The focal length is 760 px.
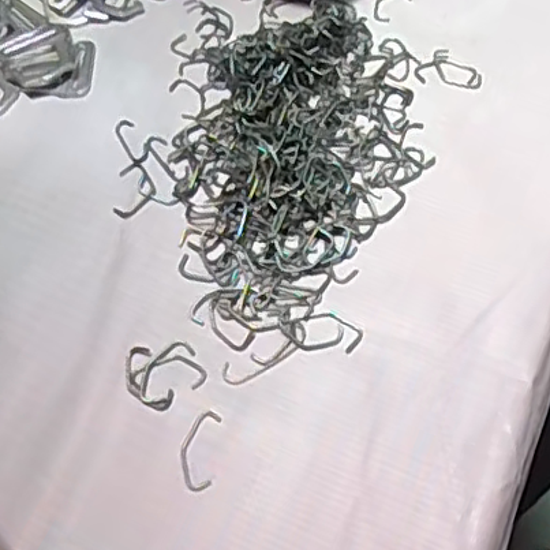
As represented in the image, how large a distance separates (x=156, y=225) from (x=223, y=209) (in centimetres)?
4.1

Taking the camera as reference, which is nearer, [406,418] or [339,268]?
[406,418]

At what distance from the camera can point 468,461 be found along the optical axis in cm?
36.3

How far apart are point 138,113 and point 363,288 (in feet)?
0.63

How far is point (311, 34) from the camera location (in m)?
0.49

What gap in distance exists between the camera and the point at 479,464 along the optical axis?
0.36 metres

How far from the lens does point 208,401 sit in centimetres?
39.1

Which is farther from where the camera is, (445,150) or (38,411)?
(445,150)

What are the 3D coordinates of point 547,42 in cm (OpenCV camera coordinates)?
(18.9, -16.1, 50.9)

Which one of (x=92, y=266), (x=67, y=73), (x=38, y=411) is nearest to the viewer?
(x=38, y=411)

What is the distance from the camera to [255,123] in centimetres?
46.9

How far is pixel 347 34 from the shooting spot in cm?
49.3

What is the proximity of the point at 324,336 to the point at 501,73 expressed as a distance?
0.23m

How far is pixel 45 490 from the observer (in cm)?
37.8

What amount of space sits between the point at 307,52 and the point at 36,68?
0.18 meters

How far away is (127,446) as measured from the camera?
384 millimetres

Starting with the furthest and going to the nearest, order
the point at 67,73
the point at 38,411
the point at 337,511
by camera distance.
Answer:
the point at 67,73, the point at 38,411, the point at 337,511

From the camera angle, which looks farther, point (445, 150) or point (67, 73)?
point (67, 73)

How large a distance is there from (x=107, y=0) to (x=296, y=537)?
0.39 metres

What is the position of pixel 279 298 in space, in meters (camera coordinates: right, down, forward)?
(0.003, 0.013, 0.414)

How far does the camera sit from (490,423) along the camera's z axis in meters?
0.37

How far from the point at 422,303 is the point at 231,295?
104mm

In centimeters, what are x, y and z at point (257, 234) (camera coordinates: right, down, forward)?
(-1.0, -2.3, 43.4)
